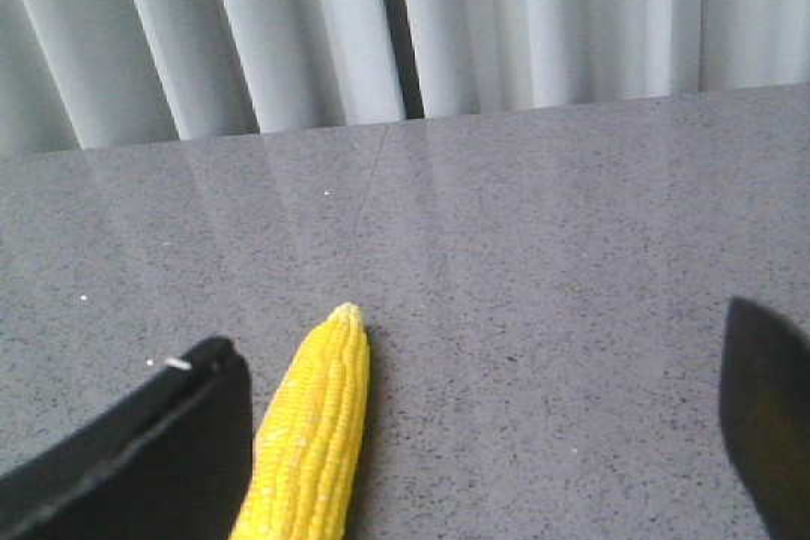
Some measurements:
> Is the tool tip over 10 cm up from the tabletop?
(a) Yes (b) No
(a)
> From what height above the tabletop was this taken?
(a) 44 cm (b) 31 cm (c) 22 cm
(b)
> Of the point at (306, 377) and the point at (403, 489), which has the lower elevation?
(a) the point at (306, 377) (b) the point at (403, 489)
(b)
